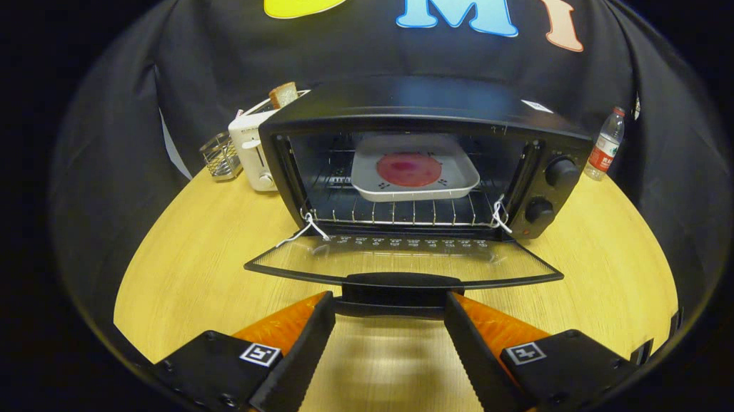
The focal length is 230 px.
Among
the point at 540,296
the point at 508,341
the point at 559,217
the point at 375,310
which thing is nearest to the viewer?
the point at 508,341

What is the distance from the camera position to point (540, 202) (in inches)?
7.16

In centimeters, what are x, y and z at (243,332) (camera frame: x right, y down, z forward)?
(-6.4, 7.2, 8.4)

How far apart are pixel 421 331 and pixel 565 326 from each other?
0.18m

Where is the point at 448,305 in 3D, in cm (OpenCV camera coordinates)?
(5.1, 7.5, 13.0)

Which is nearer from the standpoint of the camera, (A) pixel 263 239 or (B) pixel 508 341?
(B) pixel 508 341

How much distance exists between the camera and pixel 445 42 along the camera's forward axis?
1.394ft

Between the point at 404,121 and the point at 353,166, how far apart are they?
16.0 cm

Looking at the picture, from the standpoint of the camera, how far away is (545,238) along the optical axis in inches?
9.96

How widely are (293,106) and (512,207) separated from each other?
250 mm

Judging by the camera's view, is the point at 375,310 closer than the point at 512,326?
No

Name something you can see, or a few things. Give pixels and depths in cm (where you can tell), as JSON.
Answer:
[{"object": "round wooden table", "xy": [195, 262]}, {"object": "water bottle", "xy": [605, 145]}, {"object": "white toaster", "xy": [252, 151], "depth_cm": 28.7}, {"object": "small wire rack", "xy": [219, 155]}, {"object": "white square tray", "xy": [374, 187], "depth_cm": 26.3}, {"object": "black toaster oven", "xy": [430, 112], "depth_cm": 15.1}]

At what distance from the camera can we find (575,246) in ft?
0.76

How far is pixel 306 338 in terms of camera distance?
88 millimetres

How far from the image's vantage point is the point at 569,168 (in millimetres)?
138

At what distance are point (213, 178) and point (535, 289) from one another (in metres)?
0.60

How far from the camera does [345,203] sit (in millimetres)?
262

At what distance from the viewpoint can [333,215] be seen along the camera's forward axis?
0.25 m
